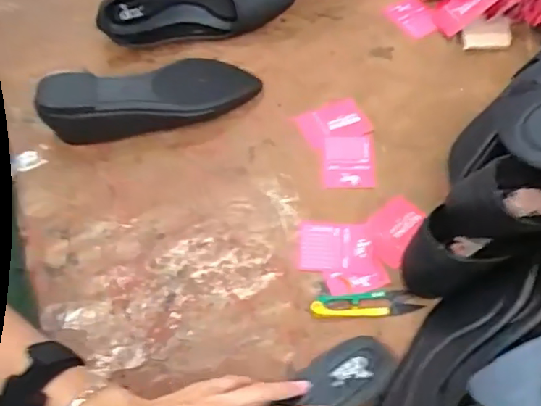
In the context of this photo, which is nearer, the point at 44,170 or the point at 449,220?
the point at 449,220

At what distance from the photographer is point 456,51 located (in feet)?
2.365

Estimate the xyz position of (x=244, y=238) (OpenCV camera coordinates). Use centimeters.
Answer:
(-2.7, 3.6, 57.8)

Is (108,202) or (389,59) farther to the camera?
(389,59)

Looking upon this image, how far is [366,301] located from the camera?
0.524 m

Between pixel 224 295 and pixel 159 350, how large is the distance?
0.079m

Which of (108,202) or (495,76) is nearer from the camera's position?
(108,202)

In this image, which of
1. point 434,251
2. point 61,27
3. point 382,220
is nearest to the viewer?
point 434,251

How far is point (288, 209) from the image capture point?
1.952 ft

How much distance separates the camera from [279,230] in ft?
1.902

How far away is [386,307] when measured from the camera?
52.3 cm

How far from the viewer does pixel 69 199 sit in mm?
613

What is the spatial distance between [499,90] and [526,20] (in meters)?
0.134

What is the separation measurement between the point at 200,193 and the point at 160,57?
23.3cm

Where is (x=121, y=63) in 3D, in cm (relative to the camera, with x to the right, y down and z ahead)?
(-19.8, -18.5, 75.0)

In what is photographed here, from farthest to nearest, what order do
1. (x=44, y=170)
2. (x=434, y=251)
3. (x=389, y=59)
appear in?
(x=389, y=59) > (x=44, y=170) > (x=434, y=251)

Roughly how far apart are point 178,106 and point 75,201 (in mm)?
153

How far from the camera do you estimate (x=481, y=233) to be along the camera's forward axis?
19.78 inches

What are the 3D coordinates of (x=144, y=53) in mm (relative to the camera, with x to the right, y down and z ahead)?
(-166, -197, 745)

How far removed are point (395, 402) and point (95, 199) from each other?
36.8cm

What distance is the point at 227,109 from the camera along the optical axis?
0.676 m

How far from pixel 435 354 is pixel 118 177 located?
1.238ft

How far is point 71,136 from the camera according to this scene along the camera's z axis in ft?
2.147
